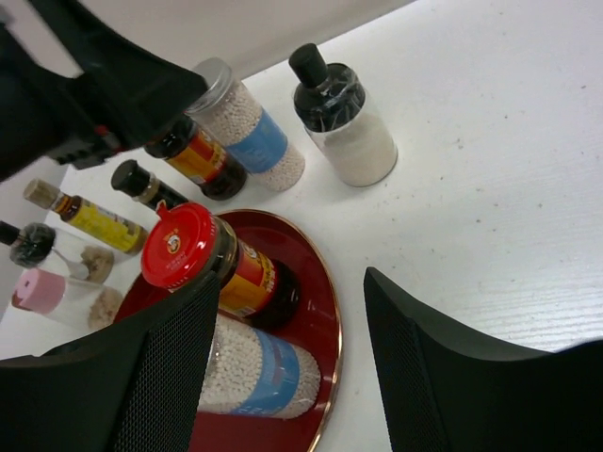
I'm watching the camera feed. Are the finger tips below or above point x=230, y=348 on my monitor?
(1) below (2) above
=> 2
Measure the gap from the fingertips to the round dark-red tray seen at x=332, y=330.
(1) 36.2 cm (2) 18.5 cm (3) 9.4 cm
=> 2
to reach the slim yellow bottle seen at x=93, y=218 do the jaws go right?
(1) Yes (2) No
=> 2
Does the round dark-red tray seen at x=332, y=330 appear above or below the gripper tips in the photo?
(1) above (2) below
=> 2
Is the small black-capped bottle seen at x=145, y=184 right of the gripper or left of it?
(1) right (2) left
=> 2
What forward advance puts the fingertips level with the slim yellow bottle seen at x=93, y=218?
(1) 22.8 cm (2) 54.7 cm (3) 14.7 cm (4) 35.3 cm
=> 1
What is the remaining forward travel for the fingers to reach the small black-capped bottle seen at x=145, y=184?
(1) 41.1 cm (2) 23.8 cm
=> 2
